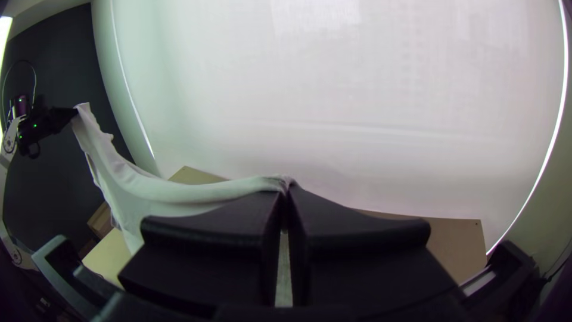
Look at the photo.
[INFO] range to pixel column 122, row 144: 1357mm.
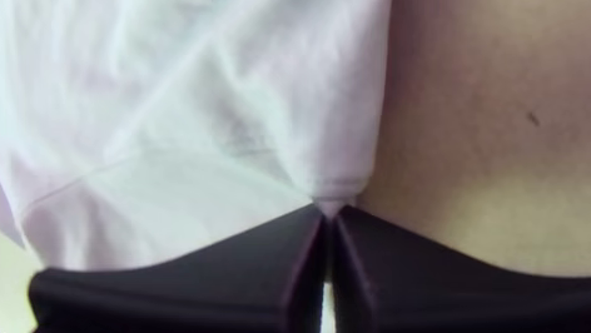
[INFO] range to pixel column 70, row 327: 43mm.
